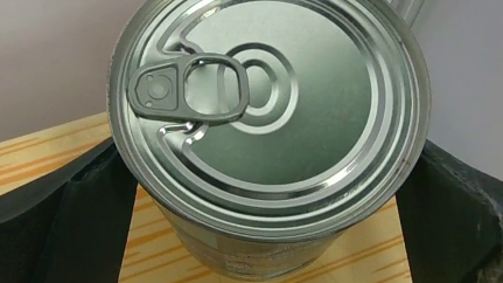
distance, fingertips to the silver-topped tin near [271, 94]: 42 millimetres.
